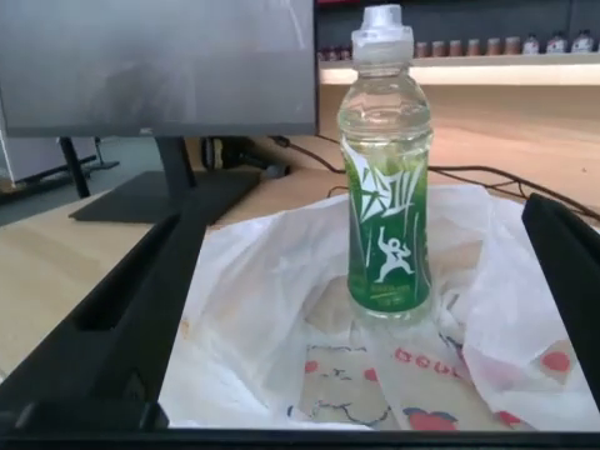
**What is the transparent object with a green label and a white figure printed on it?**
A plastic drink bottle

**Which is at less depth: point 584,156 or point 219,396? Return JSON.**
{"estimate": "point 219,396"}

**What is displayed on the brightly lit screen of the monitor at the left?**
The monitor's screen is not brightly lit; it is dark and appears to be switched off.

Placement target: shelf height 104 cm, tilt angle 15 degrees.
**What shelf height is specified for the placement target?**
The specified shelf height is 104 cm.

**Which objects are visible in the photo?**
A bottle, white crumpled wrapping, a monitor, cables, a table, small containers on a shelf, and black gripper jaws

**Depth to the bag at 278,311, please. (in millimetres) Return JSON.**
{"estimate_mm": 324}

